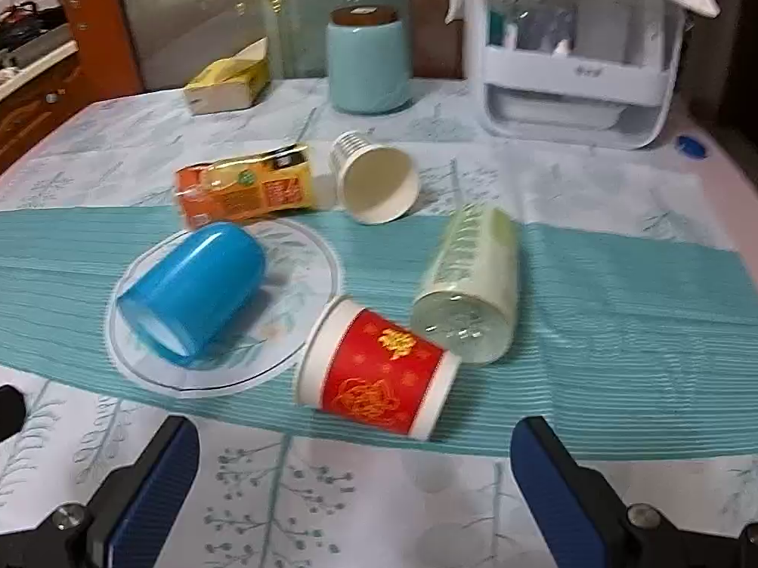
Suppose a person claims the red paper cup at <380, 376> is farther from the lens than the checked paper cup at <372, 180>. Is that person right or wrong?
wrong
Which of the red paper cup at <380, 376> or the checked paper cup at <372, 180> would a wiper moving downward from the image's top border reach sooner?
the checked paper cup
